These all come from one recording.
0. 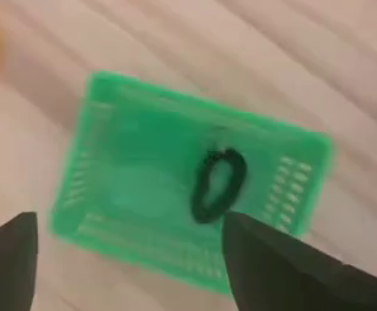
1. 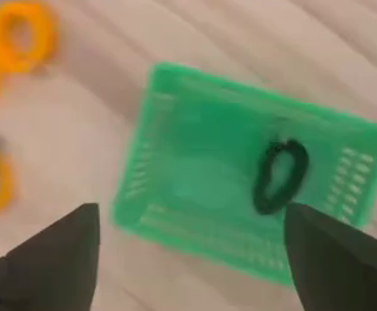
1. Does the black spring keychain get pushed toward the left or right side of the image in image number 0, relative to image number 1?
left
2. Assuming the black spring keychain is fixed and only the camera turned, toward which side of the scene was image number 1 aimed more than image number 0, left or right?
left
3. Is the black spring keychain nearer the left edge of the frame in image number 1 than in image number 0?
no
